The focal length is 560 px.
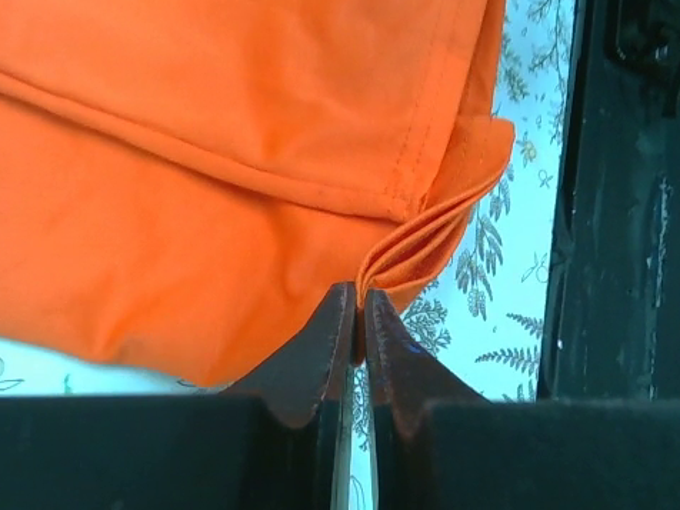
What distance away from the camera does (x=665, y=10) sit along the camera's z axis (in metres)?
0.336

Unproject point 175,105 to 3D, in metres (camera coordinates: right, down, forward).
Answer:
(-0.059, -0.054, 0.203)

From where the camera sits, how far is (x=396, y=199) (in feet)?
0.656

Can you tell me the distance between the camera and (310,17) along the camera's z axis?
21.1cm

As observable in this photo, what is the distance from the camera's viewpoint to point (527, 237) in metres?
0.276

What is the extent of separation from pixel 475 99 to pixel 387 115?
0.111 ft

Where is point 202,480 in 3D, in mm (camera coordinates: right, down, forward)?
(-8, 12, 32)

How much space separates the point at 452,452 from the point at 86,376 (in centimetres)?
19.2

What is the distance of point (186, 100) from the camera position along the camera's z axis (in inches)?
8.02

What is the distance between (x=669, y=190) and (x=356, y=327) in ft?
0.904

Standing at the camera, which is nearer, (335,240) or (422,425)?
(422,425)

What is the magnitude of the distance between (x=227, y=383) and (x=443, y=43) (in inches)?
5.65

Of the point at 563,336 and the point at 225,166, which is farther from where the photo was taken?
the point at 563,336

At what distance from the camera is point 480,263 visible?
0.864 ft

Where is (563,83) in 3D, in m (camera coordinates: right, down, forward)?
(0.124, -0.095, 0.301)

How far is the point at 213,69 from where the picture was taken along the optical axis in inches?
8.19

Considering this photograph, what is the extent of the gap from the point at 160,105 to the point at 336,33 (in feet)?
0.230

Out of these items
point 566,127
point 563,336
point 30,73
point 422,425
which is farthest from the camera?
point 566,127

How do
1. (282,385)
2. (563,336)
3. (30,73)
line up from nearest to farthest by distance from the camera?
(282,385), (30,73), (563,336)

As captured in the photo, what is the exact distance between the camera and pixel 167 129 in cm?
20.2

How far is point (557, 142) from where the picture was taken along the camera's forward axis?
29.2 cm

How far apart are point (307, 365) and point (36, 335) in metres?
0.139

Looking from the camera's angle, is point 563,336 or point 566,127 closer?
point 563,336
